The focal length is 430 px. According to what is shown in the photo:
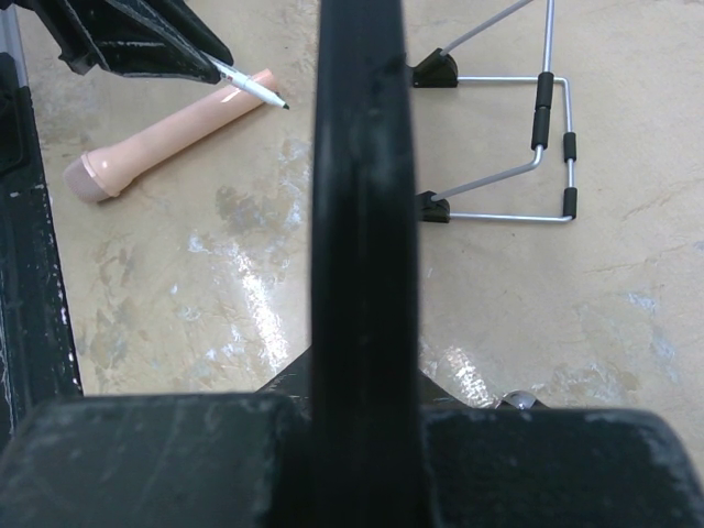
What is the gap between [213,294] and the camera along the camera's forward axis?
39.5 centimetres

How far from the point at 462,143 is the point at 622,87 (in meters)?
0.154

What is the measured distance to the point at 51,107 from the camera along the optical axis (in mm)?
527

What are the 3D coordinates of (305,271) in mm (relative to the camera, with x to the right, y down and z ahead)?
(-49, 0, 386)

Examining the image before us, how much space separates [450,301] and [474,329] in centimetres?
2.9

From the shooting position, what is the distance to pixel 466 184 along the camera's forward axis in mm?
386

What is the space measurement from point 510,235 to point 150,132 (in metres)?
0.362

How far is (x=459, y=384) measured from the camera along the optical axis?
0.331m

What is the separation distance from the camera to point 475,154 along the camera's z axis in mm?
397

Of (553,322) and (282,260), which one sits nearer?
(553,322)

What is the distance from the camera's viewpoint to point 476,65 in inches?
16.99

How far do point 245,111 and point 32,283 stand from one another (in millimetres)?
279

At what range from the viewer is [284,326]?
37.2 cm

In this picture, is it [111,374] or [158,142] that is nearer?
[111,374]

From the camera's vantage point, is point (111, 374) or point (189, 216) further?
point (189, 216)

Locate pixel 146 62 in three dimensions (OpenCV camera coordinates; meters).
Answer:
(-0.144, -0.140, 0.288)

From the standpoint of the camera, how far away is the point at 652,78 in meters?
0.392

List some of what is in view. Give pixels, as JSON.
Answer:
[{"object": "thin wire stand", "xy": [545, 143]}]
